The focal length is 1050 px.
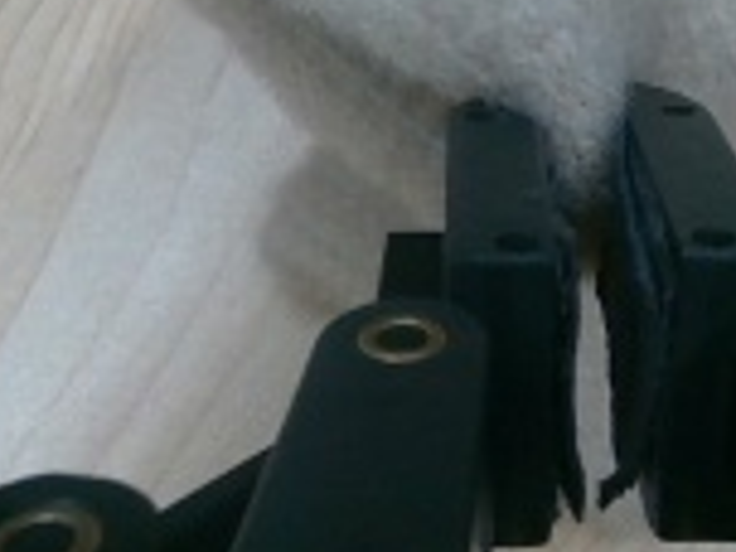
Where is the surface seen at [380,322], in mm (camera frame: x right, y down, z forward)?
(1, 3, 78)

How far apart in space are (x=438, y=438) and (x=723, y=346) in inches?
1.06

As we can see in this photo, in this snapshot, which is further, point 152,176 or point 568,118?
point 152,176

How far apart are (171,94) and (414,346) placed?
114mm

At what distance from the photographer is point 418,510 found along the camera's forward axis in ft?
0.203

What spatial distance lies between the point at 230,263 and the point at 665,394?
3.96 inches

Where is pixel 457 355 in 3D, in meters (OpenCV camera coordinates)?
(0.007, 0.006, 0.075)

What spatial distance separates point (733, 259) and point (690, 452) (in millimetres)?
17

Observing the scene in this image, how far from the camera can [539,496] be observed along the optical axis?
0.285 ft

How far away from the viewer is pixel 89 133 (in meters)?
0.181

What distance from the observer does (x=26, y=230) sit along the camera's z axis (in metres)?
0.178

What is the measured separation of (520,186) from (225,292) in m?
0.085

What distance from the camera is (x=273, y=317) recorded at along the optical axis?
168 millimetres

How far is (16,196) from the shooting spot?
0.179 meters

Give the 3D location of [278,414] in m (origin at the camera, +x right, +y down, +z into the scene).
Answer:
(-0.013, 0.021, 0.164)

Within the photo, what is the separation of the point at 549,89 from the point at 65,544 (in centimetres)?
7.5

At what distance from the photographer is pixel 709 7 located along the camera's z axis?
0.412 feet

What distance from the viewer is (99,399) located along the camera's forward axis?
0.553 feet

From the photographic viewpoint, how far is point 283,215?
0.172 meters
